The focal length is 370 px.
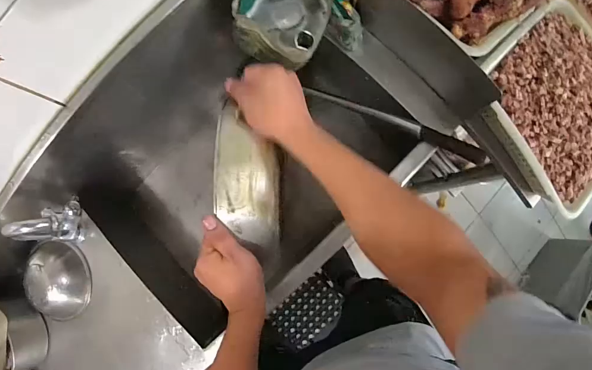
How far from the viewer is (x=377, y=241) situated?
37.0 cm

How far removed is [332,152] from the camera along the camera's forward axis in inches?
16.06

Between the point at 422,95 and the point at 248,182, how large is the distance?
0.321 metres

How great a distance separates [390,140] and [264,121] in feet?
1.336

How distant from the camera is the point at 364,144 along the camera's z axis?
76.1 cm

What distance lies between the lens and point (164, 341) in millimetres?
539

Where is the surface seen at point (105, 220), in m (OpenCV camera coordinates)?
(-0.375, 0.065, 0.658)

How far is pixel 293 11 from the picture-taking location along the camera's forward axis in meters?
0.500

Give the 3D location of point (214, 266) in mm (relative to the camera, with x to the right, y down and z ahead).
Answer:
(-94, 95, 416)

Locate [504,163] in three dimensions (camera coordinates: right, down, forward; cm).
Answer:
(34.9, -4.6, 54.5)

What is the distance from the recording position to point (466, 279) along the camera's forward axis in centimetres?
30.2

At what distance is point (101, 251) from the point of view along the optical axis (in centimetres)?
56.3

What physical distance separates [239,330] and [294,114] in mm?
257

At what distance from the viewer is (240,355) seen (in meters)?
0.383

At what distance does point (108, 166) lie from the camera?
63.3cm
